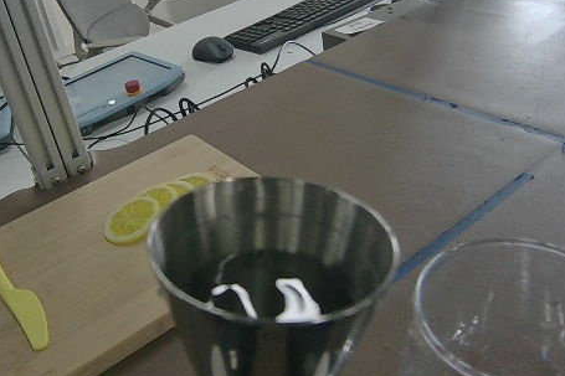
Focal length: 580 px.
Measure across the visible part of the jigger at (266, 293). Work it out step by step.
Actual size ≈ 5.6 cm
Opposite edges: (165, 293), (383, 293)
Size in the image = 383 - 165 = 218 px
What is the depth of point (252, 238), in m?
0.18
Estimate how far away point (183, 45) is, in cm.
137.9
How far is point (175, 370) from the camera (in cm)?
41.9
